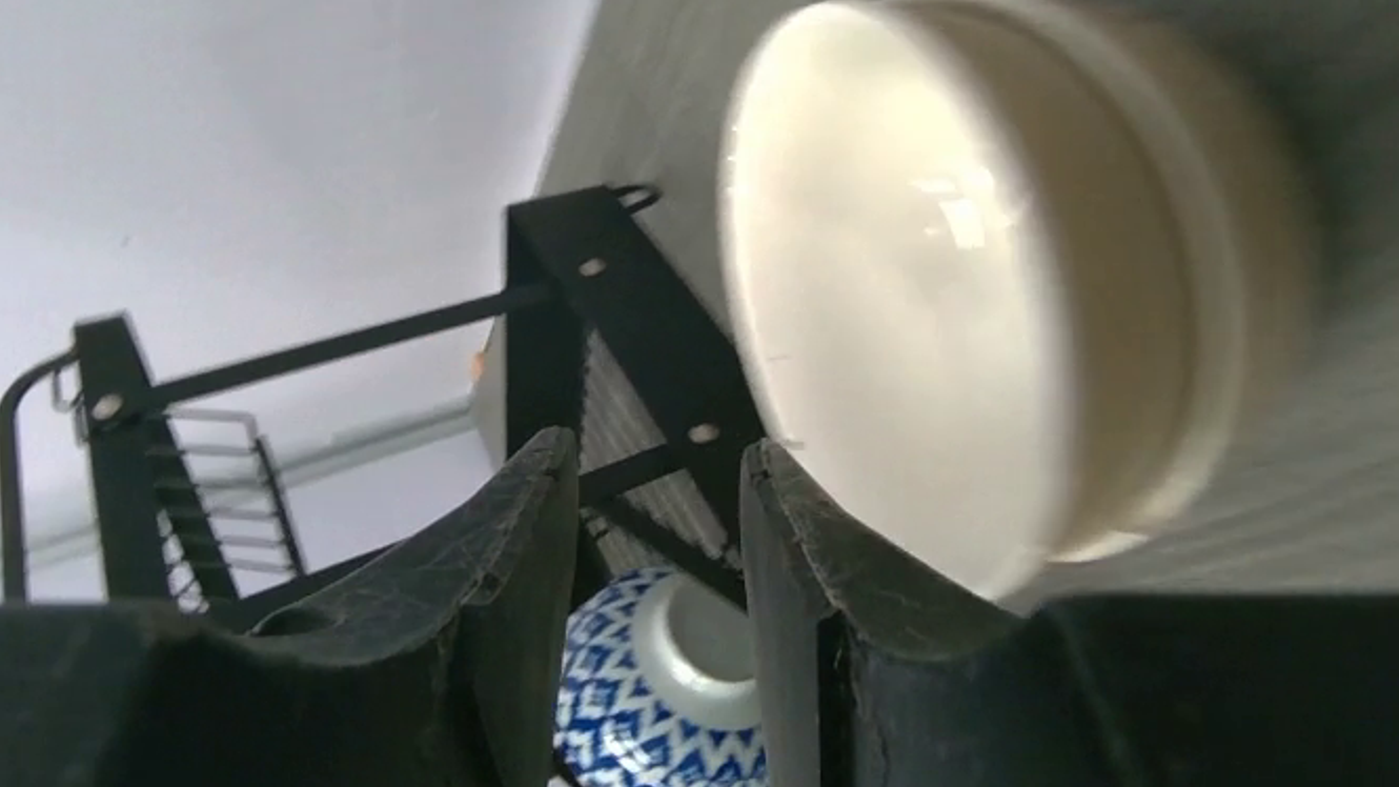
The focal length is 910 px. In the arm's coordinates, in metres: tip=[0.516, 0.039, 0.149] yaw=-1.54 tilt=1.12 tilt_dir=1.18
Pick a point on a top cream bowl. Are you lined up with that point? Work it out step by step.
Top cream bowl: pixel (1017, 247)
Spot straight below the gripper: (1185, 286)
Error right in the image: about 0.027 m (as if seen from straight overhead; perspective puts the point's pixel left of the landing spot)
Error up in the image: about 0.037 m
Image right, in the arm's axes = (cos(yaw), sin(yaw)) = (cos(-1.54), sin(-1.54)) = (0.031, -1.000)
Image up, in the arm's axes = (-sin(yaw), cos(yaw)) = (1.000, 0.031)
Move = error right * image right + error up * image up = 0.027 * (0.031, -1.000) + 0.037 * (1.000, 0.031) = (0.038, -0.026) m
Goal = tip + move = (0.516, 0.039) + (0.038, -0.026) = (0.554, 0.013) m
Length of the move = sqrt(0.038^2 + (-0.026)^2) = 0.046 m
Lined up (within 0.02 m)? 0.046 >= 0.02, so no
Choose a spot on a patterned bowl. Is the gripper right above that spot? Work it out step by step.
Patterned bowl: pixel (657, 701)
Spot straight below the gripper: (1185, 286)
Error right in the image: about -0.101 m
Error up in the image: about -0.195 m
Image right, in the arm's axes = (cos(yaw), sin(yaw)) = (cos(-1.54), sin(-1.54)) = (0.031, -1.000)
Image up, in the arm's axes = (-sin(yaw), cos(yaw)) = (1.000, 0.031)
Move = error right * image right + error up * image up = -0.101 * (0.031, -1.000) + (-0.195) * (1.000, 0.031) = (-0.198, 0.095) m
Goal = tip + move = (0.516, 0.039) + (-0.198, 0.095) = (0.318, 0.134) m
Length of the move = sqrt((-0.198)^2 + 0.095^2) = 0.220 m
Lined up (within 0.02 m)? 0.220 >= 0.02, so no
